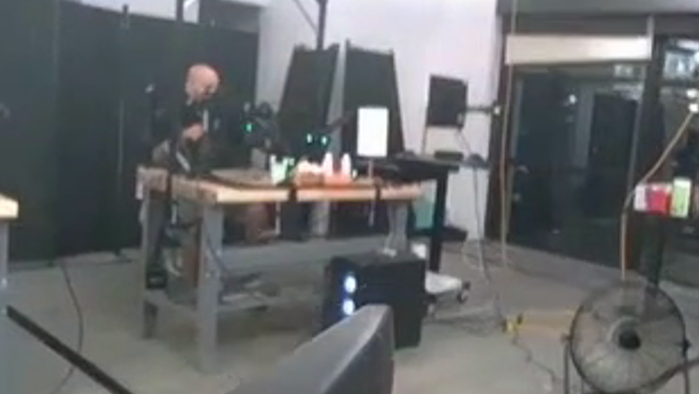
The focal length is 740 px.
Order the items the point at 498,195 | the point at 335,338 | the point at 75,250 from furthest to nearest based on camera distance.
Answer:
1. the point at 498,195
2. the point at 75,250
3. the point at 335,338

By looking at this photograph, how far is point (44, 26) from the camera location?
4.601 meters

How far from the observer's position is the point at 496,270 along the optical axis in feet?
17.612

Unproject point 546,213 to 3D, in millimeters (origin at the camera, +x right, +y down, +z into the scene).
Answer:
(1432, 122, 5182)

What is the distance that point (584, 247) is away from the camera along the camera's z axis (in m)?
4.966

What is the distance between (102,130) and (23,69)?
0.522m

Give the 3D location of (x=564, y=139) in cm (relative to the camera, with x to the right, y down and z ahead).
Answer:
(153.7, -41.6, 508.1)

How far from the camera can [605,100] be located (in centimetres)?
488.6

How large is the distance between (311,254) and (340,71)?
3.388 ft

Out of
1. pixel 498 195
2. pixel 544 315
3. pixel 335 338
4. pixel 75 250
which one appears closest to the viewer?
pixel 335 338

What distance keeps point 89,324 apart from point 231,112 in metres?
1.307

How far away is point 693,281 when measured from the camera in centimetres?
448.7

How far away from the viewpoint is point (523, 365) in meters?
3.662

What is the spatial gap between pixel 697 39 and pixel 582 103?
895mm

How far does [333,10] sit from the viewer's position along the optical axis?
16.601ft

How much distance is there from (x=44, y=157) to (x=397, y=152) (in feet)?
6.876

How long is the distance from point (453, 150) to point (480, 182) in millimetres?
886

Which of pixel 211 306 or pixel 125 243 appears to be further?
pixel 125 243

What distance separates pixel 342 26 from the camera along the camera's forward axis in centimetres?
509.8

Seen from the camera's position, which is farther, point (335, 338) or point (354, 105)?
point (354, 105)

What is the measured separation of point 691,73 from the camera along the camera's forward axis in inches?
176.74

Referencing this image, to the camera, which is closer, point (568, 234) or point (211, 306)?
point (211, 306)

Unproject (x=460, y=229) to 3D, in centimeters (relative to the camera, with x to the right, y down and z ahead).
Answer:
(79.9, 23.4, 519.0)
